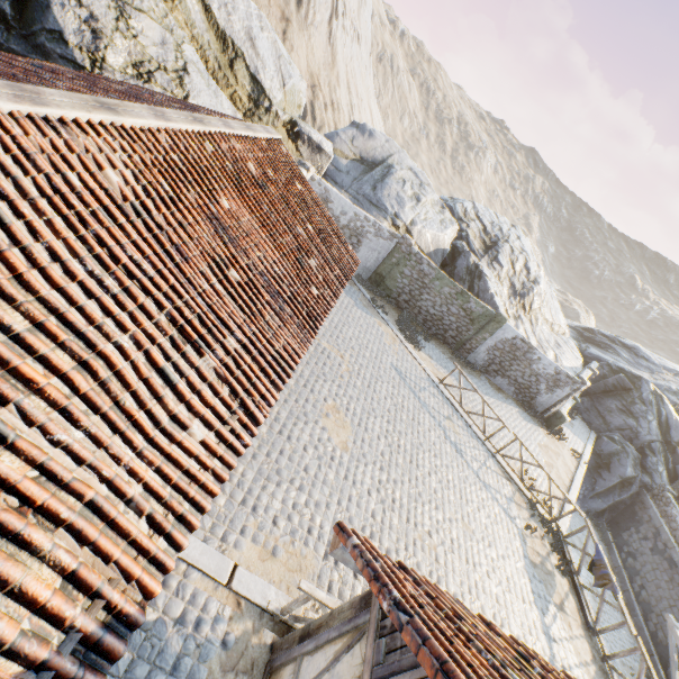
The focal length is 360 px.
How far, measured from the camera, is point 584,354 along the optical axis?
99.8 feet

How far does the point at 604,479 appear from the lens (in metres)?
23.5

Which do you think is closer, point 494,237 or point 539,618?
point 539,618

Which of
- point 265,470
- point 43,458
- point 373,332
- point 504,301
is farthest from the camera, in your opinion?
point 504,301

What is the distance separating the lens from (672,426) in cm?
2454

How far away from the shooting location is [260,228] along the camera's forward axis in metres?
6.85

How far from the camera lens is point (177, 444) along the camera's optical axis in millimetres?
3568

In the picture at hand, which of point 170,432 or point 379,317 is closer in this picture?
point 170,432

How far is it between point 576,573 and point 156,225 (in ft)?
50.1

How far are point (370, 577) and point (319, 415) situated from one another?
6952mm

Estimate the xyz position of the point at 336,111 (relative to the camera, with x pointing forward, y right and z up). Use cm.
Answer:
(3545, -25, 2270)

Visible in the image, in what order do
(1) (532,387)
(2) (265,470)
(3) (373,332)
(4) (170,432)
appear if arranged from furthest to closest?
(1) (532,387), (3) (373,332), (2) (265,470), (4) (170,432)

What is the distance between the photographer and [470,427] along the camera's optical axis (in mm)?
14796

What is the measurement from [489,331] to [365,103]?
40.9 m

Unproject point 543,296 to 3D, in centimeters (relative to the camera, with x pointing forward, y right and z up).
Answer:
(2882, 1655, 354)

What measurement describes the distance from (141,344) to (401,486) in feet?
27.4

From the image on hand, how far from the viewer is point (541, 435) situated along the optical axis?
18.9 m

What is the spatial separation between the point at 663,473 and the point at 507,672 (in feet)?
96.8

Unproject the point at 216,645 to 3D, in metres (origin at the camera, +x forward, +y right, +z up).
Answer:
(5.36, -1.79, -4.47)

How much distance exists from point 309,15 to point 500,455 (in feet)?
133

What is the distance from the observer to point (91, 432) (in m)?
2.97

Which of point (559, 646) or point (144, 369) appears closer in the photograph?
point (144, 369)

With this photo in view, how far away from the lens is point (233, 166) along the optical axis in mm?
7038
